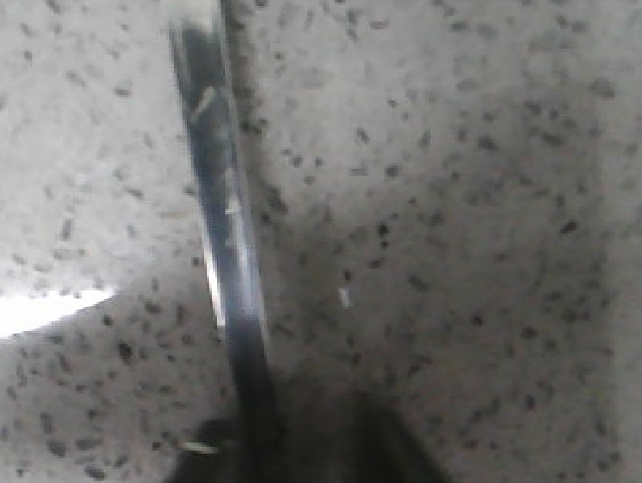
What distance is the spoon located at <217, 205> from the camera at in mm? Roughly is fine. Answer in JSON. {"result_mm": 115}
How far apart are the spot at <503, 463> and the spoon located at <217, 205> in real space, point to point in mm? Roughly is fine. Answer in JSON. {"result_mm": 62}
Estimate how far from the lens the spot at <503, 463> is. Report lengths in mm. Roughly is fine. Answer in JSON. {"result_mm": 128}
How far is the spot at <516, 376> from where the picture was taken in mm? Roughly is fine. Answer in JSON. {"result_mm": 125}
How much distance separates the camera from the spot at <43, 366> in mm? Roughly is fine. Answer in JSON. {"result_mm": 118}
Work out how far the spot at <576, 252> is from the camera's viewpoint. Report lengths in mm. Roughly is fine. Answer in JSON. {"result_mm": 123}
